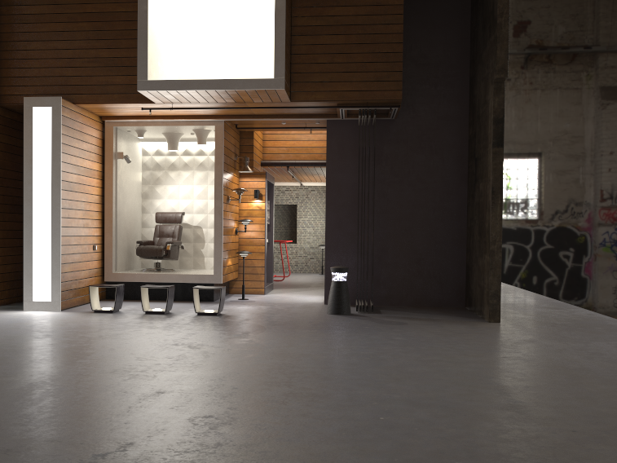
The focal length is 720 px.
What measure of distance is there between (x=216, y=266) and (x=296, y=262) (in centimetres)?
959

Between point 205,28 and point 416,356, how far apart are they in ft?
22.3

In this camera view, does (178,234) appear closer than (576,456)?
No

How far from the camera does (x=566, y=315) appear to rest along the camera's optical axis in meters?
10.8

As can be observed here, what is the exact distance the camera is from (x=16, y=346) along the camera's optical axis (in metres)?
7.07

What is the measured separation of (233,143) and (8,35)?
4.07 m

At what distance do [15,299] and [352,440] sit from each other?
876 cm

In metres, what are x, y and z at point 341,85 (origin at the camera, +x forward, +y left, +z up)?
(10.47, -0.46, 2.10)

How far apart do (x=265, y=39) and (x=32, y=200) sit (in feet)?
14.2

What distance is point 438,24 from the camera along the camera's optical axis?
11791 mm

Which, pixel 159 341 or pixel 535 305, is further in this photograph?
pixel 535 305

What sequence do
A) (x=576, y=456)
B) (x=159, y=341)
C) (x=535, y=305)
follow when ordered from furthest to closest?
(x=535, y=305) → (x=159, y=341) → (x=576, y=456)

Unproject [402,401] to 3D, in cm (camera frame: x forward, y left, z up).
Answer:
(503, -65, -118)

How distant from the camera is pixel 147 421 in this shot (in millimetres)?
4331

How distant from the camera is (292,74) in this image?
34.5ft

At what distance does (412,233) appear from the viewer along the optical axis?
11.8m

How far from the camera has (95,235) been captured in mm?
11699

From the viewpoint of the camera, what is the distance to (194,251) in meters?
13.6

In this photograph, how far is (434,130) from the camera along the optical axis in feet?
38.7

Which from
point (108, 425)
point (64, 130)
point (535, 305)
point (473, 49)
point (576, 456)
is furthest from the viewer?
point (535, 305)

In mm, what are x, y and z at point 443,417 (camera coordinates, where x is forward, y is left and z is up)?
(4609, -858, -1185)

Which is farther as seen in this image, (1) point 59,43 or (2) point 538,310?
(2) point 538,310

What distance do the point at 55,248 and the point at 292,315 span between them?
3.55 m
